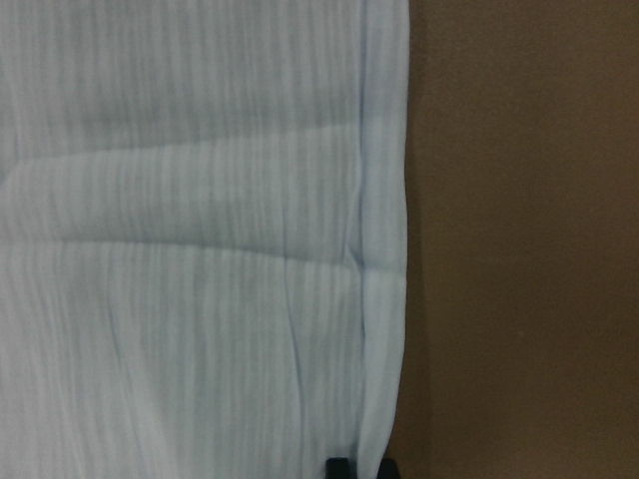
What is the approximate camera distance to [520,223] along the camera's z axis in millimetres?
146

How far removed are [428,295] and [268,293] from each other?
5.1 centimetres

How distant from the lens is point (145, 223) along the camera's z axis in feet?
0.474

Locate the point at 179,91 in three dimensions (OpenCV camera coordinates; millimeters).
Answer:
(-44, -45, 142)

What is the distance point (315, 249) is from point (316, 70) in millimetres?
55

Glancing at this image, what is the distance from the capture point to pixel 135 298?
14.6 centimetres

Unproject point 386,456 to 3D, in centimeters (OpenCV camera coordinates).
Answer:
(2.2, 7.2, 15.2)

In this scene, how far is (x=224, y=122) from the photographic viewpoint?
5.62 inches

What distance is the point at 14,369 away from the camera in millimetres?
150

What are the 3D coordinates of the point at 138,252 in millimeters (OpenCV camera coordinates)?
(-58, 5, 146)

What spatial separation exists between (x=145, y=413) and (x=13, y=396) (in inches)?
1.74

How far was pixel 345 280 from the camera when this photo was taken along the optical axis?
145mm

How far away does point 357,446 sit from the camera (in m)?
0.151

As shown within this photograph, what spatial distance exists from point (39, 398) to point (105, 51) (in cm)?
11.3

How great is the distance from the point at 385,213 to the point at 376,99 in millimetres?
35

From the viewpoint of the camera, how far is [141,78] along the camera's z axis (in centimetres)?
14.2

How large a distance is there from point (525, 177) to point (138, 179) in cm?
12.1

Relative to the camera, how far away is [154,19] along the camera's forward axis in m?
0.141
